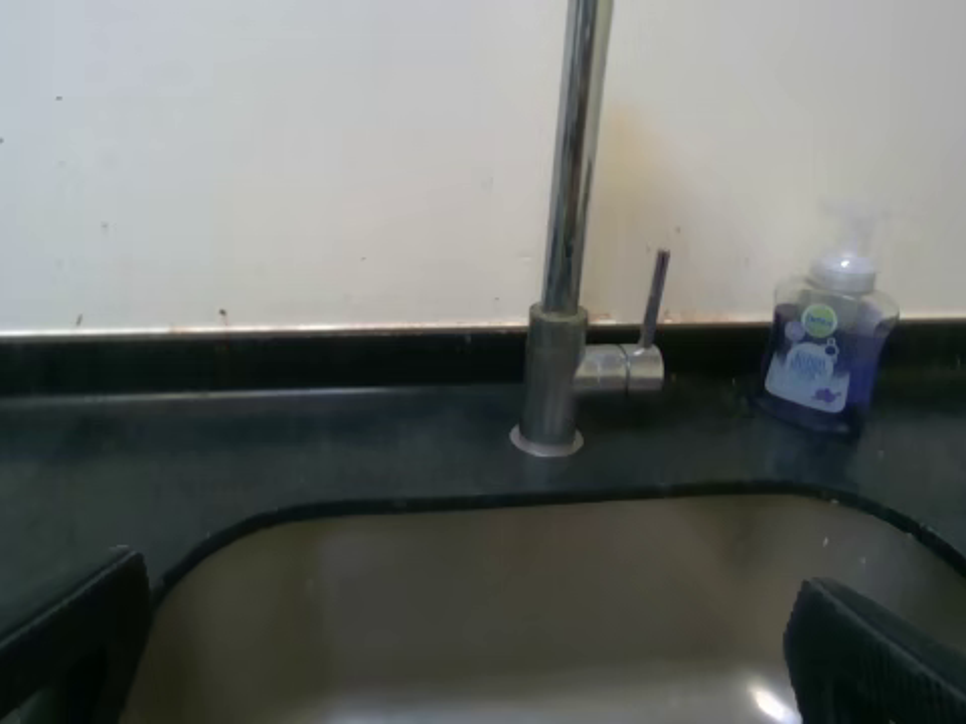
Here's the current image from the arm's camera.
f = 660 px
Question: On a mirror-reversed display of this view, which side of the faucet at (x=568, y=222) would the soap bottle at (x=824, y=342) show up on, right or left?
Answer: left

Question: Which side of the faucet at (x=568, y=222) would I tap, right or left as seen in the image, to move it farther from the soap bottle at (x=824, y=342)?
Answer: right

